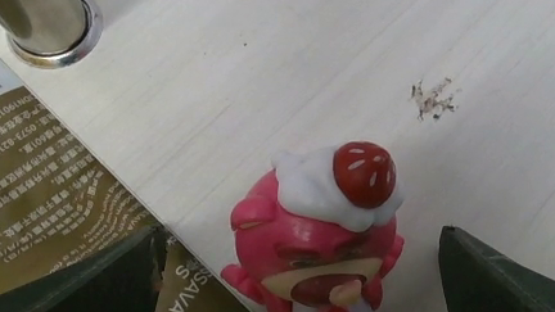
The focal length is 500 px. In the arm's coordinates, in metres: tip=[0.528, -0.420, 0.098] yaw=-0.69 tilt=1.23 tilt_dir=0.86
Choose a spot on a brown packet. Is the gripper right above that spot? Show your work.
Brown packet: at (12, 202)
Where the gripper would land: (300, 240)
Gap right in the image ≈ -0.111 m
Gap up in the image ≈ 0.024 m
Image right, in the arm's axes = (cos(yaw), sin(yaw)) = (cos(-0.69), sin(-0.69)) = (0.771, -0.637)
Image up, in the arm's axes = (-sin(yaw), cos(yaw)) = (0.637, 0.771)
Move = gap right · image right + gap up · image up = -0.111 · (0.771, -0.637) + 0.024 · (0.637, 0.771) = (-0.070, 0.089) m
New position = tip + move = (0.528, -0.420) + (-0.070, 0.089) = (0.458, -0.331) m
Distance to move = √((-0.070)² + 0.089²) = 0.113 m
Lined up (within 0.02 m)? 0.113 ≥ 0.02, so no
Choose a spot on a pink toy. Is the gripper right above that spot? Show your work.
Pink toy: at (320, 242)
Where the gripper would land: (300, 240)
Gap right in the image ≈ 0.005 m
Gap up in the image ≈ -0.012 m
Image right, in the arm's axes = (cos(yaw), sin(yaw)) = (cos(-0.69), sin(-0.69)) = (0.771, -0.637)
Image up, in the arm's axes = (-sin(yaw), cos(yaw)) = (0.637, 0.771)
Move = gap right · image right + gap up · image up = 0.005 · (0.771, -0.637) + (-0.012) · (0.637, 0.771) = (-0.004, -0.012) m
New position = tip + move = (0.528, -0.420) + (-0.004, -0.012) = (0.524, -0.432) m
Distance to move = √((-0.004)² + (-0.012)²) = 0.013 m
Lined up (within 0.02 m)? 0.013 < 0.02, so yes
